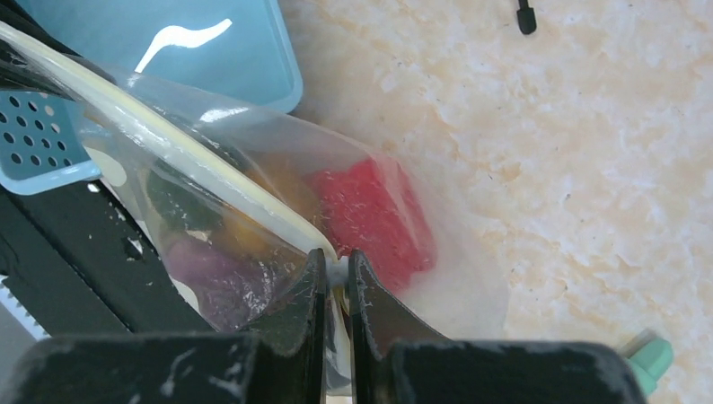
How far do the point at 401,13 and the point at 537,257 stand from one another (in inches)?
9.79

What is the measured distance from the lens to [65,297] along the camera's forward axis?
0.33m

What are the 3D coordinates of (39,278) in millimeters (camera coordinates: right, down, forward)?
(-272, 66, 327)

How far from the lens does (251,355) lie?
3.2cm

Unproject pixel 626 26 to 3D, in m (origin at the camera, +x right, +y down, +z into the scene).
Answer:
(0.243, -0.158, 0.349)

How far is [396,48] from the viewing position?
1.118ft

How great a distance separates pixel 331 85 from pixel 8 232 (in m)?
0.30

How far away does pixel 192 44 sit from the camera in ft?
1.09

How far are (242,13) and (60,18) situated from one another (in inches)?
6.05

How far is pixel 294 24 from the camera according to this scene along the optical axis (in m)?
0.34

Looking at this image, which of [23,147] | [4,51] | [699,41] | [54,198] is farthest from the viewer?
[699,41]

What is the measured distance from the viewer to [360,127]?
1.121ft

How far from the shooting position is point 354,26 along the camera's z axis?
33.9 cm

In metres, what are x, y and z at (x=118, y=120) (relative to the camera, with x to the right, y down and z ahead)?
(-0.086, -0.029, 0.137)

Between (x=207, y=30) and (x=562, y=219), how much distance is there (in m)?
0.36

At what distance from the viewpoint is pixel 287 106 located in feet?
0.84

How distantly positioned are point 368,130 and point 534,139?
5.88 inches

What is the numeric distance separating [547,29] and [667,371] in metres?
0.33

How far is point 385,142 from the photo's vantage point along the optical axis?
0.34m

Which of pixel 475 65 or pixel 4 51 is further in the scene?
pixel 475 65

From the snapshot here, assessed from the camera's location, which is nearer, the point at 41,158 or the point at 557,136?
the point at 41,158

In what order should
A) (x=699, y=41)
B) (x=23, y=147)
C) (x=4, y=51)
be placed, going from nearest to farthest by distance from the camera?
(x=4, y=51), (x=23, y=147), (x=699, y=41)

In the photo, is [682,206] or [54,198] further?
[682,206]
